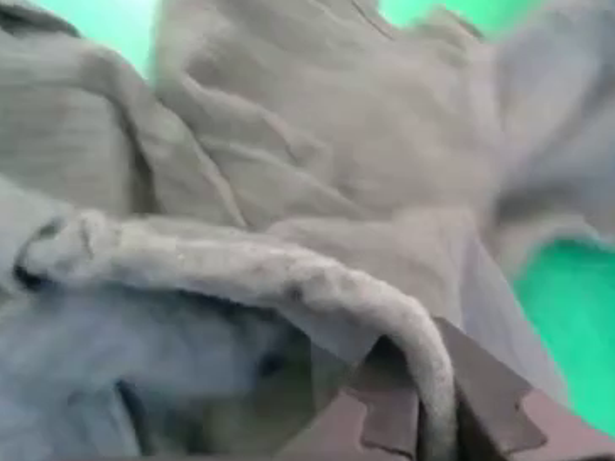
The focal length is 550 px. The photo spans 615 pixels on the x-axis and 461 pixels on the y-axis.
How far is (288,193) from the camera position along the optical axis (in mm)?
208

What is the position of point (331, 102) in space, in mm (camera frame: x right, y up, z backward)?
(11, 55, -239)

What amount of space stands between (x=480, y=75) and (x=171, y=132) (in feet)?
0.444

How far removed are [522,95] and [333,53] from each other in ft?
0.292

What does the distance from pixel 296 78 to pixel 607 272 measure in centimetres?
19.5

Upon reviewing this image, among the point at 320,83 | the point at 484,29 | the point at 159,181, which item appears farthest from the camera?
the point at 484,29

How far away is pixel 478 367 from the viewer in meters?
0.079

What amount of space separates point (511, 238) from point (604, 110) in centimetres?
8.1

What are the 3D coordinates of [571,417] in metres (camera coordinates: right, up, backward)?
(0.032, -0.023, -0.063)

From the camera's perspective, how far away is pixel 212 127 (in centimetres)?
22.0

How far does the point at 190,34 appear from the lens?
0.787ft

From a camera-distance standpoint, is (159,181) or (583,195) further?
(583,195)

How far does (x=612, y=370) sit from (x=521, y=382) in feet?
0.769

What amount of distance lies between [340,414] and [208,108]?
0.172 meters

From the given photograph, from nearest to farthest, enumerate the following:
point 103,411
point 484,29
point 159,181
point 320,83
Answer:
point 103,411 → point 159,181 → point 320,83 → point 484,29

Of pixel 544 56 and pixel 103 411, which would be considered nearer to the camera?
pixel 103 411

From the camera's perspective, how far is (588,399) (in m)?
0.254

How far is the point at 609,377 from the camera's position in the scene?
0.261m

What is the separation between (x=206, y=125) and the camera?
8.64 inches

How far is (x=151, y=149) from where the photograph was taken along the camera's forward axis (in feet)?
0.665

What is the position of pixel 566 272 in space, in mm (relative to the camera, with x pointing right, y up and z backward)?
(138, -22, -280)

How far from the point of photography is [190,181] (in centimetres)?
20.2

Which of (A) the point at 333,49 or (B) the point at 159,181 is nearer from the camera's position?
(B) the point at 159,181
